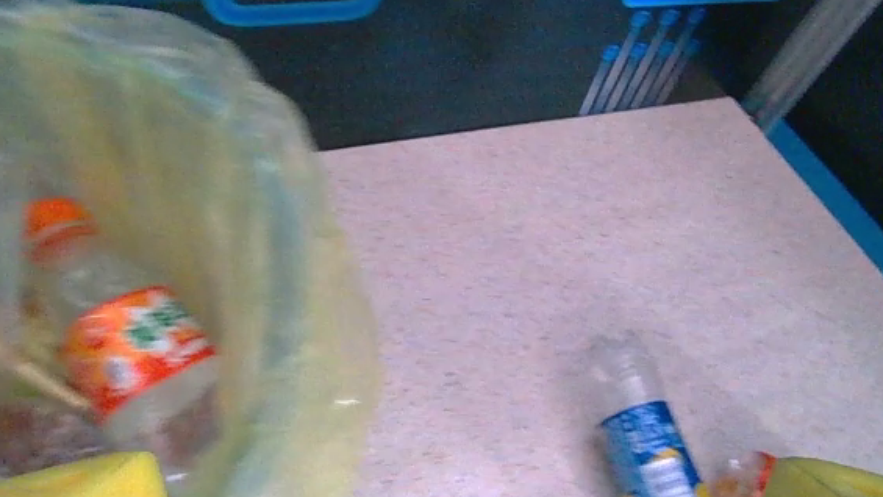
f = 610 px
- If this photo were flipped upside down, would the orange-labelled bottle near (133, 350) appear below the blue-labelled bottle near (649, 461)?
- yes
- Say someone nudges the blue-labelled bottle near (649, 461) straight toward the middle of the picture. Would it slide left or right?
- left
- If the orange-labelled bottle near (133, 350) were spun around to face directly toward the blue-labelled bottle near (649, 461), which side of the picture would it be facing, left or right?
- right
